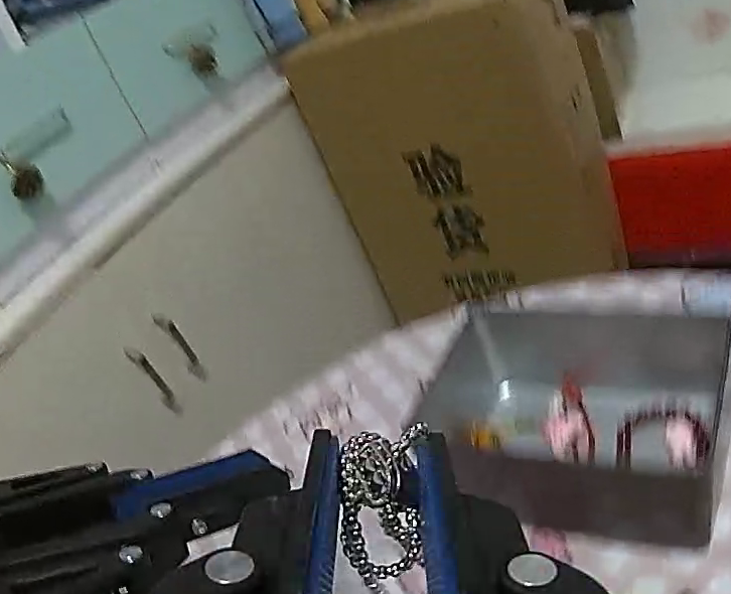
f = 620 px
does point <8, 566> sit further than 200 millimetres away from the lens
No
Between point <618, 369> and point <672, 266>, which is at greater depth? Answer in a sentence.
Between point <618, 369> and point <672, 266>, the greater distance from the camera belongs to point <672, 266>.
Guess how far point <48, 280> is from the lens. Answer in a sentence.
The estimated depth of point <48, 280> from the camera is 749 millimetres.
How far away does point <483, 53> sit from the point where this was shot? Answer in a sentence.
From the viewpoint of this photo, point <483, 53> is 861 millimetres away.
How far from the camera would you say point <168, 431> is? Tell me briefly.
The image puts point <168, 431> at a depth of 850 millimetres.
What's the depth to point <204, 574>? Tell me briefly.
In camera coordinates, point <204, 574> has a depth of 75 millimetres.
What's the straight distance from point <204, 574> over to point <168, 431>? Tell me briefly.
Point <204, 574> and point <168, 431> are 832 millimetres apart.
